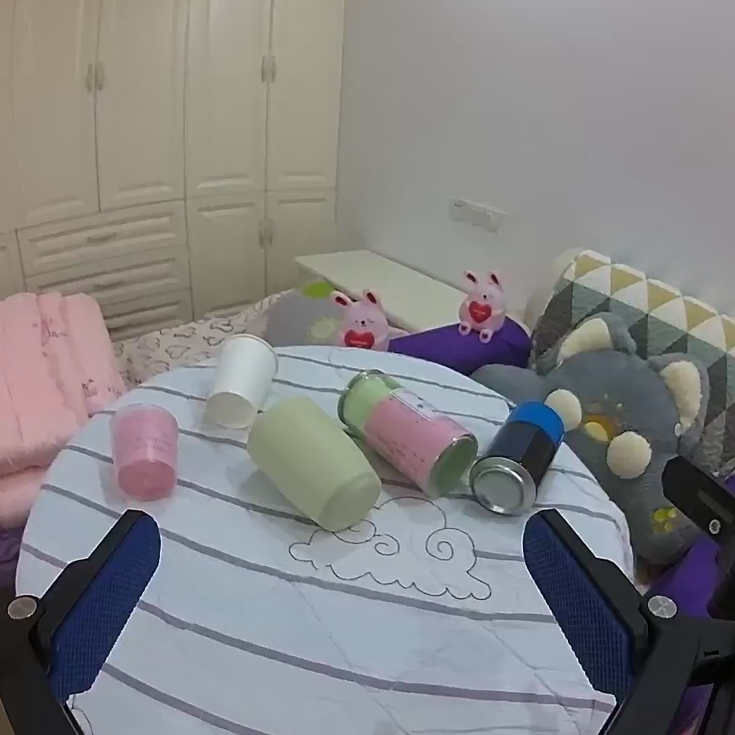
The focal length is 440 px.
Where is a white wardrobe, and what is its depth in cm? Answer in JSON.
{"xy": [104, 108], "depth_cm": 136.1}
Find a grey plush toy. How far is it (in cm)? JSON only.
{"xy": [627, 411], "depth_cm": 73.9}
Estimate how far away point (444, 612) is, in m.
0.283
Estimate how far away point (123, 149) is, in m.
1.505
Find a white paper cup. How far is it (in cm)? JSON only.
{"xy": [247, 363], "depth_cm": 45.9}
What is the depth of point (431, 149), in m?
1.495
